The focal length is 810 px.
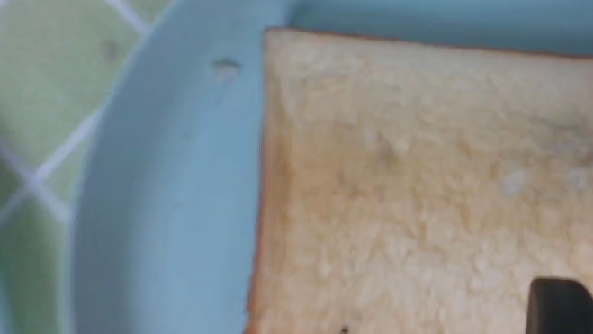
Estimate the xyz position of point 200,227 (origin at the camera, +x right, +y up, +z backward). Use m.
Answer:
(-0.026, -0.016, -0.228)

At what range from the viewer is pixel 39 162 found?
244 mm

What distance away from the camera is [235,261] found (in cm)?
22.6

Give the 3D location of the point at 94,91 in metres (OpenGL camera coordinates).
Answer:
(-0.056, 0.022, -0.241)

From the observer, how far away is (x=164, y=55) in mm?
213

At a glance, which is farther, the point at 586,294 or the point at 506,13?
the point at 506,13

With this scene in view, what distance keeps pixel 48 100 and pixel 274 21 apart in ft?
0.241

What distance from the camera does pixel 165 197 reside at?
22.3cm

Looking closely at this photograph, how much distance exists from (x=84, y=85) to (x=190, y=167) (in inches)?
1.67

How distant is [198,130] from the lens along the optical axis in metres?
0.223

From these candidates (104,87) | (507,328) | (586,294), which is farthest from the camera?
(104,87)

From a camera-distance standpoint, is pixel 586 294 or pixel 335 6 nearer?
pixel 586 294

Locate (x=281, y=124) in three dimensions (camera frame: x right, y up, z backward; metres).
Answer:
(-0.004, 0.010, -0.199)

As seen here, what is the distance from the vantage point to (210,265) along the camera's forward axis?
228 millimetres

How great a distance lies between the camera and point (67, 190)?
242mm

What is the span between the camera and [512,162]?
0.188 m

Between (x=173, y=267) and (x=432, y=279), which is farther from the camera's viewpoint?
(x=173, y=267)

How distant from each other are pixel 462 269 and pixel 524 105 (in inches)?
1.64

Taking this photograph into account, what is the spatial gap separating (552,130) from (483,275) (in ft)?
0.126

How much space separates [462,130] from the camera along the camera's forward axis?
0.191 m

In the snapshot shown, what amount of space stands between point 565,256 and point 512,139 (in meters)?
0.030

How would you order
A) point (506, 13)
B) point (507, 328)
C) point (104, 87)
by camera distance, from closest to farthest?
point (507, 328) → point (506, 13) → point (104, 87)
